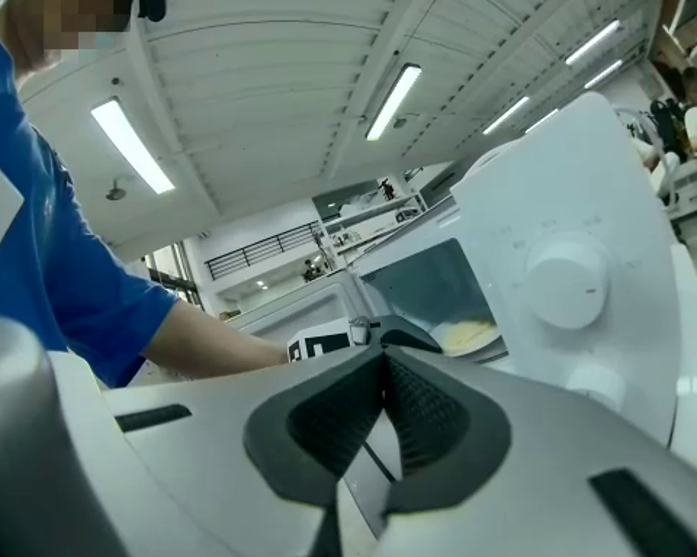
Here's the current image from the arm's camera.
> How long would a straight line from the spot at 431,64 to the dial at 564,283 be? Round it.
307cm.
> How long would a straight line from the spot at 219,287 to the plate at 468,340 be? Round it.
450cm.
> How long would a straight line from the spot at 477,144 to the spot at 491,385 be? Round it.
510cm.
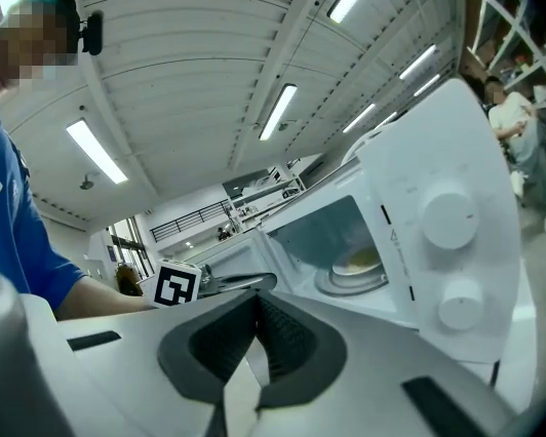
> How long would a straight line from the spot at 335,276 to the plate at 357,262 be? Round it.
6cm.
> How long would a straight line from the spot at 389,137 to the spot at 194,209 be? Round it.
434cm.
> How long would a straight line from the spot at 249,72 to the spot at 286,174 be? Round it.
254cm.
